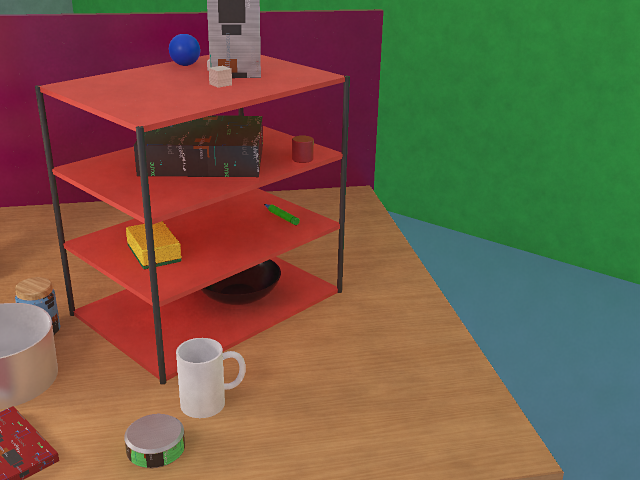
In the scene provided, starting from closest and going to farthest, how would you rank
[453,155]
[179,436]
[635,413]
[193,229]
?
[179,436], [193,229], [635,413], [453,155]

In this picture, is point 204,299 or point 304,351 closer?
point 304,351

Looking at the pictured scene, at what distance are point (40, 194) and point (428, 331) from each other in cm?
105.7

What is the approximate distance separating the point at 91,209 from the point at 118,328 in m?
0.581

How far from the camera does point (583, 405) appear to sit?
90.70 inches

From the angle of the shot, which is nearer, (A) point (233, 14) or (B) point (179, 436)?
(B) point (179, 436)

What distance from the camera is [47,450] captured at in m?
1.072

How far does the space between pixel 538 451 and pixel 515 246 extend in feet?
7.317

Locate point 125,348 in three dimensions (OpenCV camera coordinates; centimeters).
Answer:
(-34.2, 19.1, 131.2)

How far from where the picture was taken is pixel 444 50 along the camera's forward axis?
312.6 cm

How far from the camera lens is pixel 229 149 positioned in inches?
49.15

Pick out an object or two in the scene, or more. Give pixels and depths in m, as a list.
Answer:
- sponge (162, 244): 1.278 m
- cube (220, 76): 1.235 m

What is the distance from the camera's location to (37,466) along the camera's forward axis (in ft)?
3.443

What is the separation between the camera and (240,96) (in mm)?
1195

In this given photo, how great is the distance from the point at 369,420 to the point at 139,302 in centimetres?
53.9

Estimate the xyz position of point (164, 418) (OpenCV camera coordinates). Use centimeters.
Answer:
(-23.1, 26.5, 110.8)

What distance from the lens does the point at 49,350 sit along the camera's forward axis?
3.971ft

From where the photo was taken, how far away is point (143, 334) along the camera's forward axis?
135.2 centimetres
